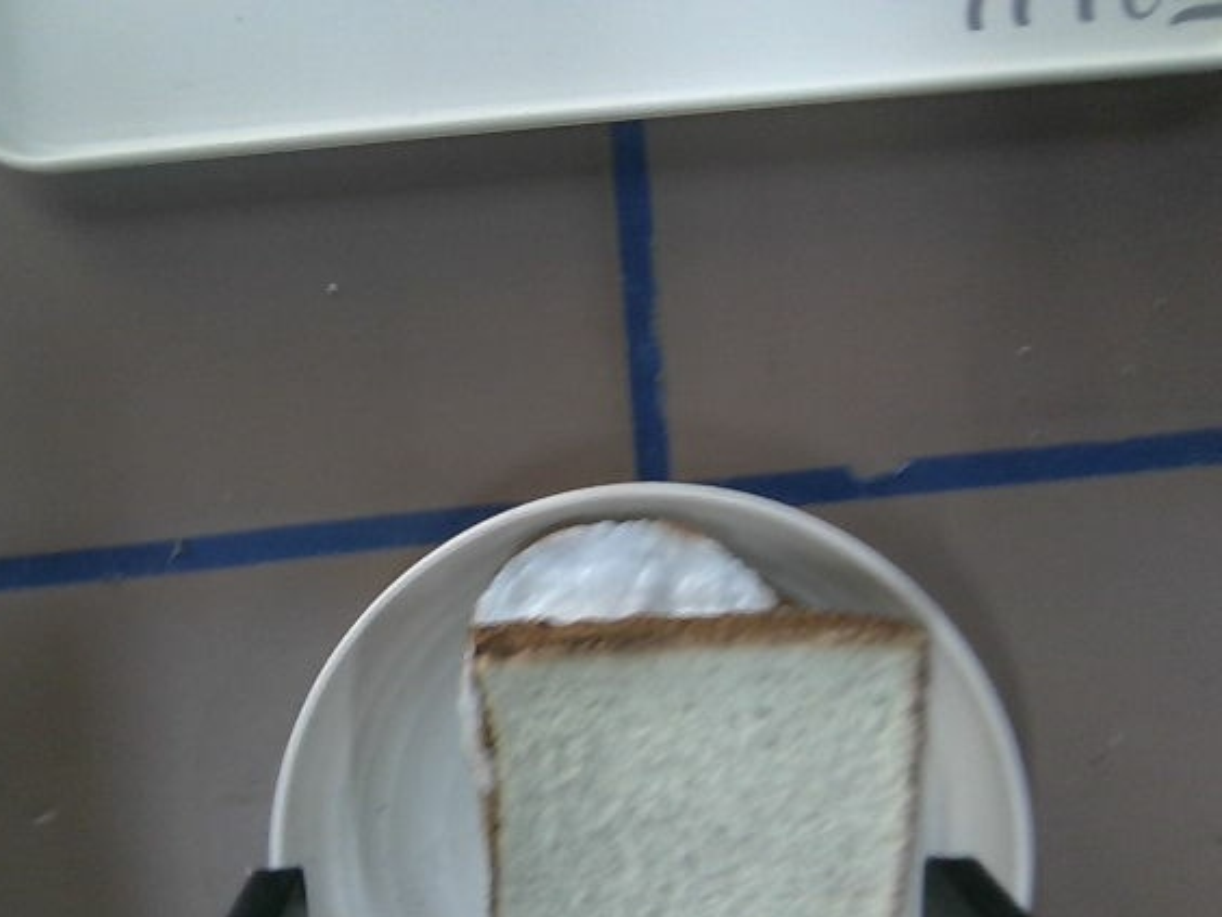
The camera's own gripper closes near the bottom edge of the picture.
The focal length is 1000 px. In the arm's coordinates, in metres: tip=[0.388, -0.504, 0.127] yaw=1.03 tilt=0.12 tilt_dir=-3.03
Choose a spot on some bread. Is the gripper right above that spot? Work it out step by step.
Bread: at (698, 792)
Going straight down, the gripper lands at: (610, 767)
Offset right in the picture: about 0.021 m
Offset up in the picture: about -0.007 m
Picture right, in the arm's axes = (cos(yaw), sin(yaw)) = (cos(1.03), sin(1.03)) = (0.515, 0.857)
Picture up, in the arm's axes = (-sin(yaw), cos(yaw)) = (-0.857, 0.515)
Move = offset right * picture right + offset up * picture up = 0.021 * (0.515, 0.857) + (-0.007) * (-0.857, 0.515) = (0.017, 0.014) m
New position = tip + move = (0.388, -0.504) + (0.017, 0.014) = (0.405, -0.490) m
Distance to move = sqrt(0.017^2 + 0.014^2) = 0.022 m
Lined up (within 0.02 m)? 0.022 >= 0.02, so no
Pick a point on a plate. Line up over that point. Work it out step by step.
Plate: at (378, 811)
Going straight down, the gripper lands at: (610, 767)
Offset right in the picture: about -0.066 m
Offset up in the picture: about -0.024 m
Picture right, in the arm's axes = (cos(yaw), sin(yaw)) = (cos(1.03), sin(1.03)) = (0.515, 0.857)
Picture up, in the arm's axes = (-sin(yaw), cos(yaw)) = (-0.857, 0.515)
Move = offset right * picture right + offset up * picture up = -0.066 * (0.515, 0.857) + (-0.024) * (-0.857, 0.515) = (-0.013, -0.069) m
New position = tip + move = (0.388, -0.504) + (-0.013, -0.069) = (0.375, -0.573) m
Distance to move = sqrt((-0.013)^2 + (-0.069)^2) = 0.070 m
Lined up to begin with (within 0.02 m)? 0.070 >= 0.02, so no
